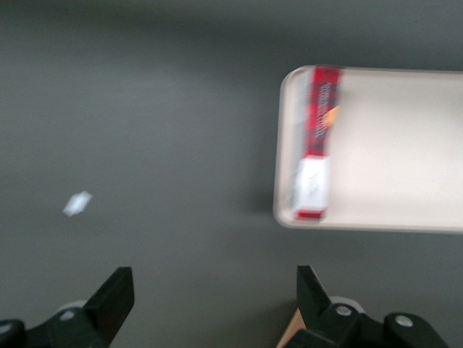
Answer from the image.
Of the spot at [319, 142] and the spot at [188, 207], the spot at [319, 142] is higher.
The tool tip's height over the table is 0.332 metres.
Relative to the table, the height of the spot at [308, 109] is 0.095 metres.
